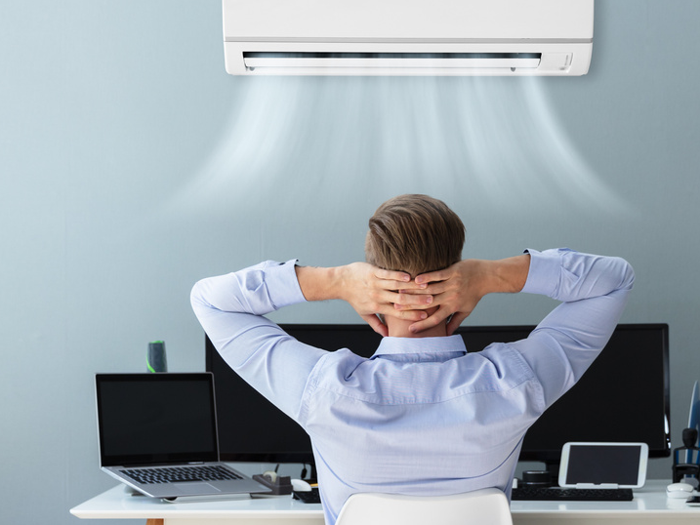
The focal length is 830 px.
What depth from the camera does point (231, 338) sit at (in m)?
1.39

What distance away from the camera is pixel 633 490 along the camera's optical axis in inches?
77.1

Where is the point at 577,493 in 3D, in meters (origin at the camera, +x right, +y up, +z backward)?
(0.52, -0.53, -1.84)

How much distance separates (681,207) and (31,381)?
1.88m

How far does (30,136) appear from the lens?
2407 millimetres

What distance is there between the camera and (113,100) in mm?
2399

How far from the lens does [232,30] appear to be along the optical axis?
2.28m

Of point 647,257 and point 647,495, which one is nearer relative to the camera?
point 647,495

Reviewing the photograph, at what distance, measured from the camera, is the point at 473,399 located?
1.22m

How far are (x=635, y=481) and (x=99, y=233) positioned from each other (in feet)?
5.17

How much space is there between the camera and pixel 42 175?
2.40 meters

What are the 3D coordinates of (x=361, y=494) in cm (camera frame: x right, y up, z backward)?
(2, -34, -119)

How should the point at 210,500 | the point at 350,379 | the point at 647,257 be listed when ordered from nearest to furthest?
1. the point at 350,379
2. the point at 210,500
3. the point at 647,257

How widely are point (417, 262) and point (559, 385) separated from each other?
310 millimetres

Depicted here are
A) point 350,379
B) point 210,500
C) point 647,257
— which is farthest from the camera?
point 647,257

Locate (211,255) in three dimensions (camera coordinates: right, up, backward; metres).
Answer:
(-0.38, 0.02, -2.37)

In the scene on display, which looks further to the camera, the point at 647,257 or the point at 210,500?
the point at 647,257

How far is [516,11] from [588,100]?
12.7 inches

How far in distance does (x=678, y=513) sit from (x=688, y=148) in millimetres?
1102

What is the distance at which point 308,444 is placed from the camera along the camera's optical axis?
2.10 metres

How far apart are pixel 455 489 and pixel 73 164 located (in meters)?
1.60

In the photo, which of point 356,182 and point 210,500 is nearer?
point 210,500

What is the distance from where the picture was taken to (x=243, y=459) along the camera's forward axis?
2.09 meters
